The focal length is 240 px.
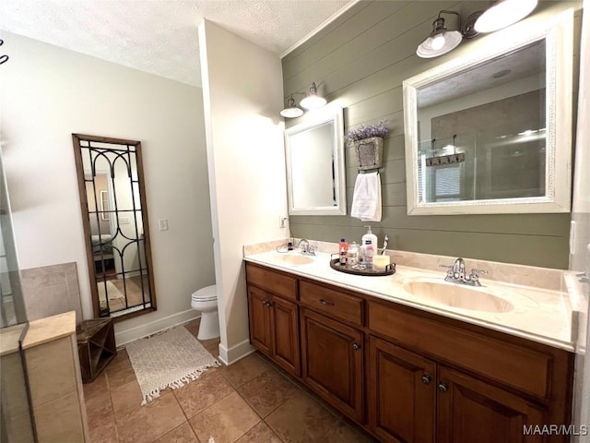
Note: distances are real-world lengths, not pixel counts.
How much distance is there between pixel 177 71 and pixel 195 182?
3.68 feet

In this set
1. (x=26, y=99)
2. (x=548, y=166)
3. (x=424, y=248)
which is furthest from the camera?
(x=26, y=99)

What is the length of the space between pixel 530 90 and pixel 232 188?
1.84 meters

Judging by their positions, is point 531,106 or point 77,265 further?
point 77,265

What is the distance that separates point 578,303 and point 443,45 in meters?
1.25

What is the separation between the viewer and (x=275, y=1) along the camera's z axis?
5.26ft

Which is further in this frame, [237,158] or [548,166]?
[237,158]

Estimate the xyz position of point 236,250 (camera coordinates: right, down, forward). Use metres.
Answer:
(-0.49, 0.24, 1.99)

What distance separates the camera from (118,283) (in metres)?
2.30

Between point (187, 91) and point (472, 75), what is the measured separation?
2.65m

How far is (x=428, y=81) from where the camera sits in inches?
53.4

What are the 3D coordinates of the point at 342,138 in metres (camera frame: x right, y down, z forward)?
(0.37, -0.64, 1.83)

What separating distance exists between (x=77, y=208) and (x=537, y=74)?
10.4 feet

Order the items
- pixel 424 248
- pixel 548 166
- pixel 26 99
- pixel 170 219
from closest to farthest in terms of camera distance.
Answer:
pixel 548 166 < pixel 424 248 < pixel 26 99 < pixel 170 219

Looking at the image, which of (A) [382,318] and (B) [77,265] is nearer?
(A) [382,318]

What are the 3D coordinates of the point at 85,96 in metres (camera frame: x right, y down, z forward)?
(-1.84, -1.10, 2.07)

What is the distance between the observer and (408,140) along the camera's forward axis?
4.74 ft

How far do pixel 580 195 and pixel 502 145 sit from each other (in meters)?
0.54

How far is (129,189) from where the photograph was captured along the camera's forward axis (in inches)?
91.3

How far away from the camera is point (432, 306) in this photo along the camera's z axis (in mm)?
956

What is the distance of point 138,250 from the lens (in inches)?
94.4

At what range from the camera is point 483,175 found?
1.22 meters

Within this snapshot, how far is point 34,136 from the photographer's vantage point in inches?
72.6
